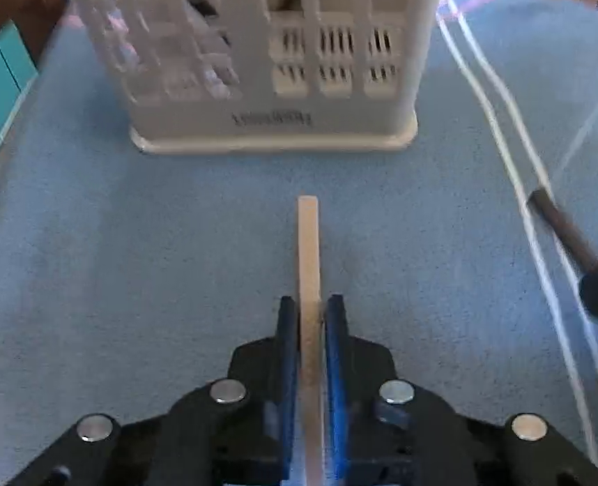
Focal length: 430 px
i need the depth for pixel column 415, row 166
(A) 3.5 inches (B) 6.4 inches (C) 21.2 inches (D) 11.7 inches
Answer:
B
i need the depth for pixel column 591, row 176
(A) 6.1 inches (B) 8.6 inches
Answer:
A
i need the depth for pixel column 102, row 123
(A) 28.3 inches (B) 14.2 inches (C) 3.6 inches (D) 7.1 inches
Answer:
D
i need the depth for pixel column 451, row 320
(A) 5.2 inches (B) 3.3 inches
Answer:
A
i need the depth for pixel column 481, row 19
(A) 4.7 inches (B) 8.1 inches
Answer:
B
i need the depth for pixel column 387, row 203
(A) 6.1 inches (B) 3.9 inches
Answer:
A
